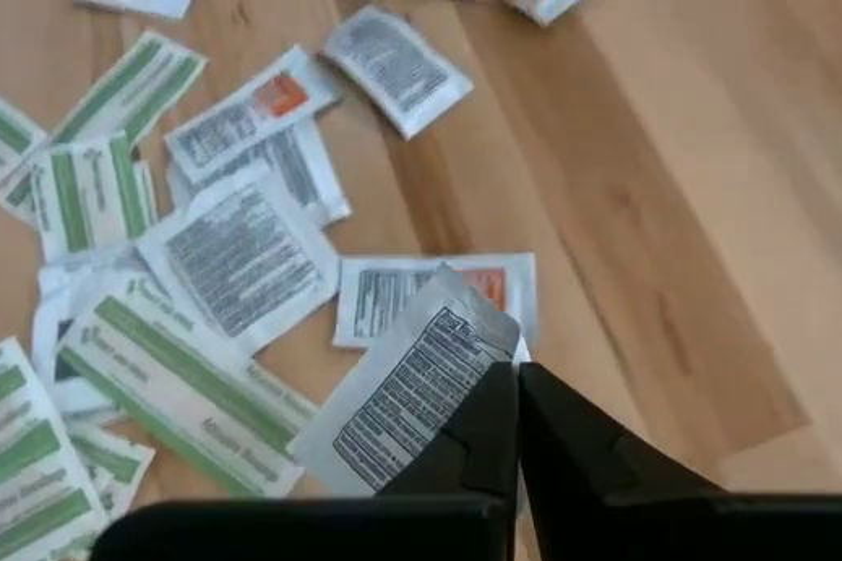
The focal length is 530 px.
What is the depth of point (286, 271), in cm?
17.2
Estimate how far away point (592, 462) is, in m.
0.065
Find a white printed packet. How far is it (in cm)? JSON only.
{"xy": [409, 80], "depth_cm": 19.4}
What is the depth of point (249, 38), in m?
0.210
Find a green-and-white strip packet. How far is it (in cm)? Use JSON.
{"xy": [211, 404], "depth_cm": 16.0}
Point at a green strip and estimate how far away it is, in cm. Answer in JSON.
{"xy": [70, 505], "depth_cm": 15.2}
